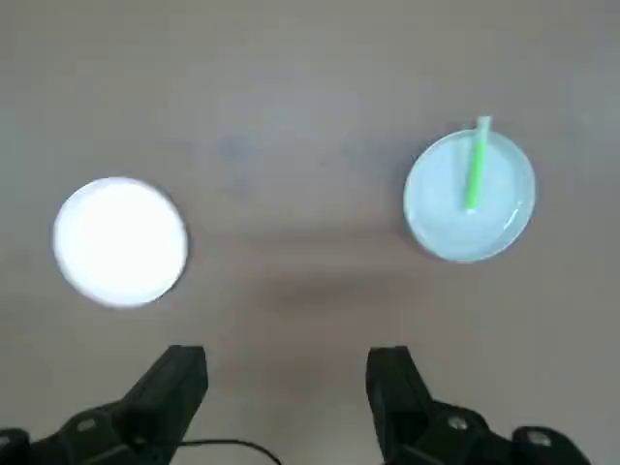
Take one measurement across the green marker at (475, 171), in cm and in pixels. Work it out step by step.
True size ≈ 13.1 cm
Endpoints: (470, 211), (484, 117)
Size in the image = √((484 − 470)² + (211 − 117)²) = 95 px
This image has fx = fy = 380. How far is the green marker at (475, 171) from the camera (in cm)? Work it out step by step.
Depth = focal length × true size ÷ size in the image = 380 × 13.1 ÷ 95 = 52.4 cm
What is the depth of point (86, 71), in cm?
51.1
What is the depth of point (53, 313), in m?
0.567
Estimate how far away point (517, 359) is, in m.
0.591
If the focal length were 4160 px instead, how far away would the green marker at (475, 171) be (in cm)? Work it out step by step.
Depth = focal length × true size ÷ size in the image = 4160 × 13.1 ÷ 95 = 573.6 cm
